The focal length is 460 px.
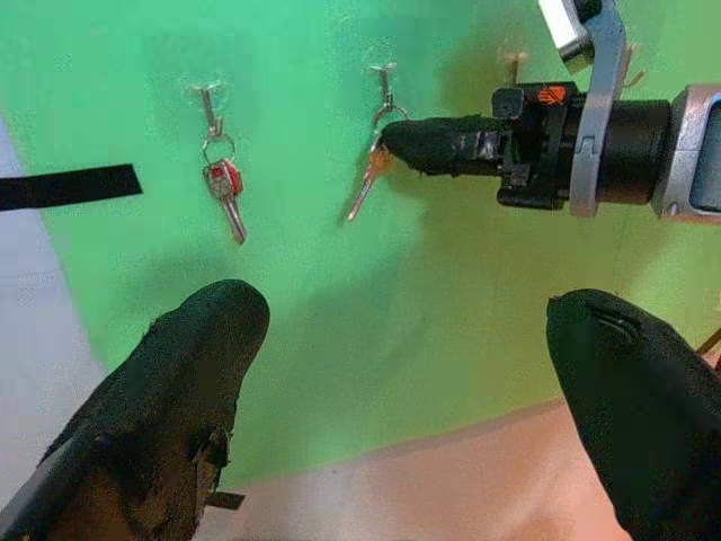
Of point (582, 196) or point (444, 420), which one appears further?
point (444, 420)

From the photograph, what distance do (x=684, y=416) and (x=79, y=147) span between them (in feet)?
0.884

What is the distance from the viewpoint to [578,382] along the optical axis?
0.281 ft

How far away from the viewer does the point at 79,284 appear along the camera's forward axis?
0.877 ft

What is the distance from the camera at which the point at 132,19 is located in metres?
0.217

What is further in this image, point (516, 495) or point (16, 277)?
point (516, 495)

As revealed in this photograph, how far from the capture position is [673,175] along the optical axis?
189 mm

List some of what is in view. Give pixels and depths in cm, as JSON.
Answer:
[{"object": "orange-headed key", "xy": [366, 182], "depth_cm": 29.3}]

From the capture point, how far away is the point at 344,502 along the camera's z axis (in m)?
0.436

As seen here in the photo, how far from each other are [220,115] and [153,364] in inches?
8.31

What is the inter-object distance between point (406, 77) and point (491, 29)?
60mm

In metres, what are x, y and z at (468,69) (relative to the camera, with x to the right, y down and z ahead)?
(0.064, -0.123, 0.282)

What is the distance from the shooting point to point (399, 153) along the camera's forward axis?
262 mm

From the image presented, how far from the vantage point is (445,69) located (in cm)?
27.8

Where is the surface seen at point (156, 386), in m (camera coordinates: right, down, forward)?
(-0.029, 0.016, 0.064)

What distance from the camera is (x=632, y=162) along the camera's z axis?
19.7 cm

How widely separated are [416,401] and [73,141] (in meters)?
0.314

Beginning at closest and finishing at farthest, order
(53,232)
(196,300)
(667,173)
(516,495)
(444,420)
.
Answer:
(196,300), (667,173), (53,232), (444,420), (516,495)
